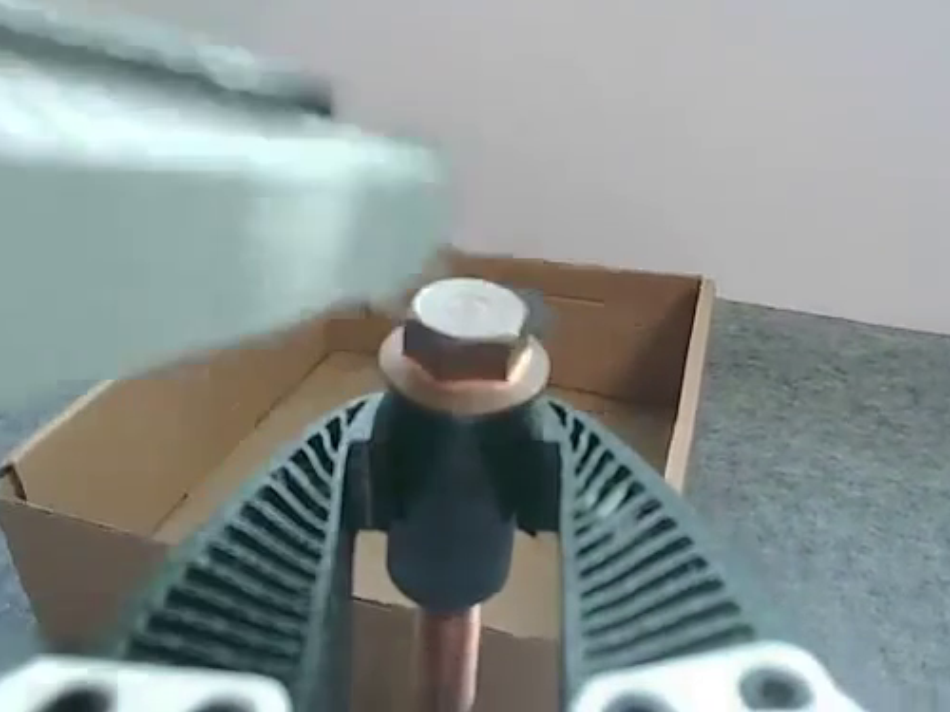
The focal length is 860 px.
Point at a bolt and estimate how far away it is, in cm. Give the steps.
Pixel: (464, 325)
Edges: (403, 329), (527, 329)
Apparent span = 527 - 403 = 124 px
Physical span: about 1.6 cm
Depth = focal length * physical span / apparent span = 860 * 1.6 / 124 = 11.1 cm
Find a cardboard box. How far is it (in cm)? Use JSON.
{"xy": [145, 456], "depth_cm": 29.4}
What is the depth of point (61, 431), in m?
0.25
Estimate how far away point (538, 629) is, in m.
0.27
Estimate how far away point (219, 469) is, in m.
0.34
